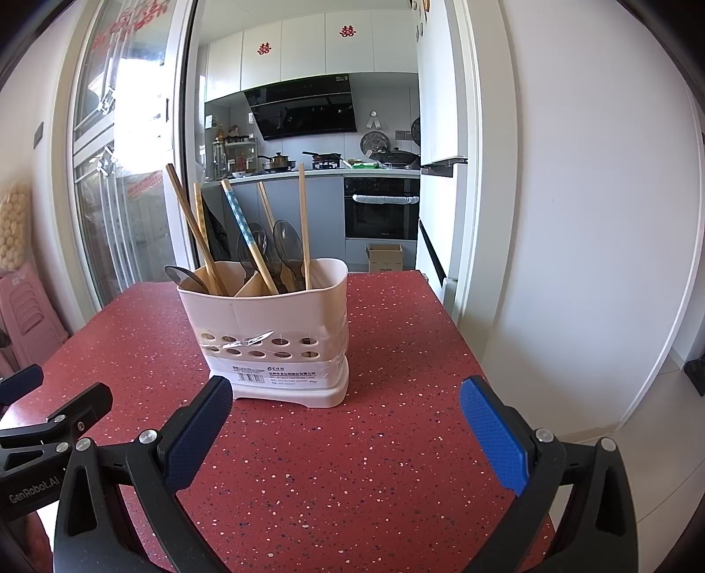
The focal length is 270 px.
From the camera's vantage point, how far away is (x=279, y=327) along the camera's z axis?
0.217 meters

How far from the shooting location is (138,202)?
0.626 m

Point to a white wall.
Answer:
(573, 220)

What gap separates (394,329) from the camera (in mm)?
387

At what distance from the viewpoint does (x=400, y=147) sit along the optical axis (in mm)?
2029

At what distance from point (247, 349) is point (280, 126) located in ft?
8.115

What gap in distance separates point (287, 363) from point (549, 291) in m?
0.484

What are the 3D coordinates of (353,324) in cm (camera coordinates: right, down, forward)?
(1.2, 3.5, 40.2)

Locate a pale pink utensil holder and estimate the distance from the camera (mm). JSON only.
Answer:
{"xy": [269, 334], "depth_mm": 219}

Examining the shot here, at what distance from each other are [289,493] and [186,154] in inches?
27.31

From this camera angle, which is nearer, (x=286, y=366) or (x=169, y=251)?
(x=286, y=366)

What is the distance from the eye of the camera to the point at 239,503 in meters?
0.160

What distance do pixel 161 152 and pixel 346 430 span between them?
0.705 metres

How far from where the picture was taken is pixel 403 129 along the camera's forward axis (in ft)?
6.404

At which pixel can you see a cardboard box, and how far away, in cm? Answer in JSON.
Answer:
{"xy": [384, 258], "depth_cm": 181.9}

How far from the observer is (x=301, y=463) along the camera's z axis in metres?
0.202

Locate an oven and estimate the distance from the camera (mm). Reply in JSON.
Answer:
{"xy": [380, 211], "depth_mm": 1845}

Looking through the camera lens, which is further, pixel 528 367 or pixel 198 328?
pixel 528 367

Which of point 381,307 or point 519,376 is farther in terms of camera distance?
point 519,376

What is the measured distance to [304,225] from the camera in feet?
0.882

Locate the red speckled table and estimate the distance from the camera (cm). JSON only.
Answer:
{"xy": [352, 440], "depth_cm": 22.3}

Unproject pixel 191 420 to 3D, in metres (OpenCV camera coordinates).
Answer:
(-0.048, 0.037, 0.069)
